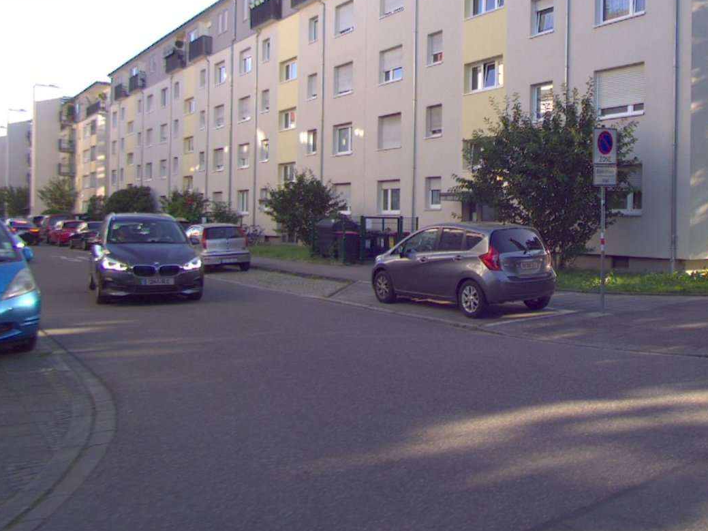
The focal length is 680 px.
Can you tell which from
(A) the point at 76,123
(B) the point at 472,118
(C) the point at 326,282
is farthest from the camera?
(A) the point at 76,123

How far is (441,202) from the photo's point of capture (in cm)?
2565

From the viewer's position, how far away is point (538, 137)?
16.2 metres

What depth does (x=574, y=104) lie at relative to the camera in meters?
19.9

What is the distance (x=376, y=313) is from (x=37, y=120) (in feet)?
269

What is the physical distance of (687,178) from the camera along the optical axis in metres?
16.8

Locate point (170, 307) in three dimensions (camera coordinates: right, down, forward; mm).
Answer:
(-3024, 660, 11953)

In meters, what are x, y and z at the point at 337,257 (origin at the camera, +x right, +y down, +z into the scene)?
(-0.49, -0.26, 22.75)

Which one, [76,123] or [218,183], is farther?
[76,123]

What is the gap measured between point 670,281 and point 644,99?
21.0 feet

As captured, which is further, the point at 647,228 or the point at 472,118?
the point at 472,118

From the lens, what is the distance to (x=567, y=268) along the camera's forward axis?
17.7 metres

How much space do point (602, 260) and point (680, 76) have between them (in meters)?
5.58

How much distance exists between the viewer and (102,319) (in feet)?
35.1

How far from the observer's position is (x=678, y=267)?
17.1 meters

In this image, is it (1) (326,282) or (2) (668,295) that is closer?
(2) (668,295)

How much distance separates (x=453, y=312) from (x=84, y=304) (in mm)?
6445

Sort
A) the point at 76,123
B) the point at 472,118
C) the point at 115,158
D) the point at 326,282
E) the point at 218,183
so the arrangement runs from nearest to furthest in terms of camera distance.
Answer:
the point at 326,282, the point at 472,118, the point at 218,183, the point at 115,158, the point at 76,123

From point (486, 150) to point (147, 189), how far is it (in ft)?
150

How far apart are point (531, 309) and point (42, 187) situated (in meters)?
82.8

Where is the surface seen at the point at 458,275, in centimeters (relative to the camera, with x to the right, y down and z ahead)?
(176, 16, 1122)

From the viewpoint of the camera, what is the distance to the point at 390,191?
28989 mm

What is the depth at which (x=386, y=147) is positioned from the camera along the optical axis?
94.0 feet
